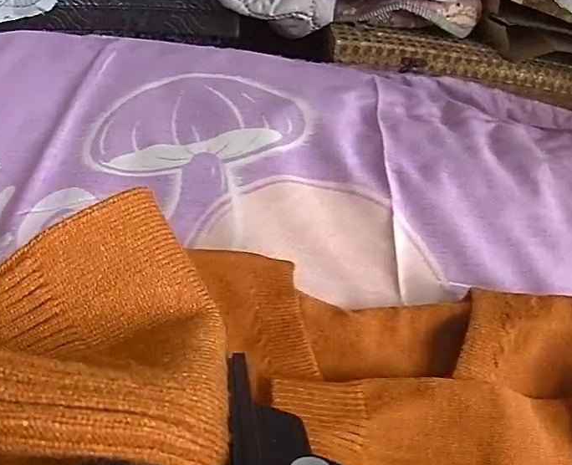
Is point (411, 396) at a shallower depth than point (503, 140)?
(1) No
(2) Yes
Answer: 2
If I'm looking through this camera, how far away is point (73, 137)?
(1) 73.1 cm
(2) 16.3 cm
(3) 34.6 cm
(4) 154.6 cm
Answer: 3
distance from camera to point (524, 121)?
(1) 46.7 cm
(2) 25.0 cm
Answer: 1
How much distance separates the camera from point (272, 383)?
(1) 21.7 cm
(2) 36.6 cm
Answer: 1
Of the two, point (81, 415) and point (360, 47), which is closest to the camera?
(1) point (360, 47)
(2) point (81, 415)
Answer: 2
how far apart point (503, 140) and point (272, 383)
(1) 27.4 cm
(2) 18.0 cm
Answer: 1
